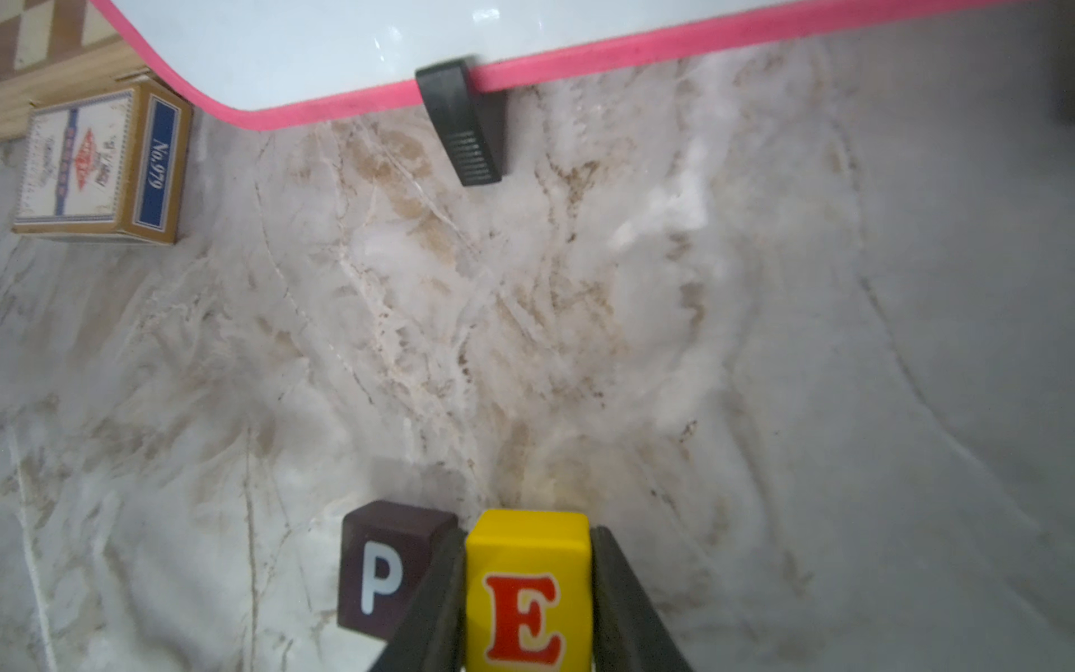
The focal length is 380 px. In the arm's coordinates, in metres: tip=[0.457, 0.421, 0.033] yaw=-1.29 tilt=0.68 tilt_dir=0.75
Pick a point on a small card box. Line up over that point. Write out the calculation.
Small card box: pixel (98, 163)
Spot straight below the gripper: (532, 549)
Error right in the image ~ -0.190 m
Error up in the image ~ 0.125 m
Image right, in the arm's axes = (cos(yaw), sin(yaw)) = (cos(-1.29), sin(-1.29)) = (0.277, -0.961)
Image up, in the arm's axes = (-sin(yaw), cos(yaw)) = (0.961, 0.277)
Move = error right * image right + error up * image up = -0.190 * (0.277, -0.961) + 0.125 * (0.961, 0.277) = (0.067, 0.217) m
Target = tip + move = (0.457, 0.421) + (0.067, 0.217) = (0.524, 0.638) m
Distance to move = sqrt(0.067**2 + 0.217**2) = 0.227 m
Lined up before moving (within 0.02 m)? 0.227 >= 0.02, so no
